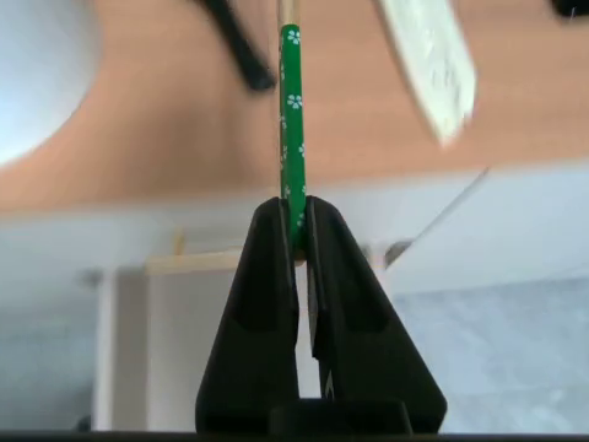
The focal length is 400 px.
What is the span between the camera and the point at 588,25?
0.883ft

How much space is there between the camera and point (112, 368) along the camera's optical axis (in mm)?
483

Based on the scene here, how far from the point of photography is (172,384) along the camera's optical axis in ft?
1.86

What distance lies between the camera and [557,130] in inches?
9.55

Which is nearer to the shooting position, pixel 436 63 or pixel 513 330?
pixel 436 63

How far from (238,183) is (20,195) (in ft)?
0.42

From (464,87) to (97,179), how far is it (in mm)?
224

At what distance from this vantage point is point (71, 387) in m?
0.88

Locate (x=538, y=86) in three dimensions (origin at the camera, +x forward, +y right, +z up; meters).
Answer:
(0.251, 0.146, 0.081)

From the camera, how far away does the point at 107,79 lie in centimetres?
24.9

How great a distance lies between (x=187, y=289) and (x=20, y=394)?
622 mm

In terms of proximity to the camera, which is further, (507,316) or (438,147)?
(507,316)

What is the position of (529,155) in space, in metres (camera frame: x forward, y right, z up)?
(0.237, 0.133, 0.037)

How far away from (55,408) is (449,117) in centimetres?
102.2

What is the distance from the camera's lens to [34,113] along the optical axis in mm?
237

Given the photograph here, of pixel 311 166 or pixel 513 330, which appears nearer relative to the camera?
pixel 311 166

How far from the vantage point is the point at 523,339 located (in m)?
0.94
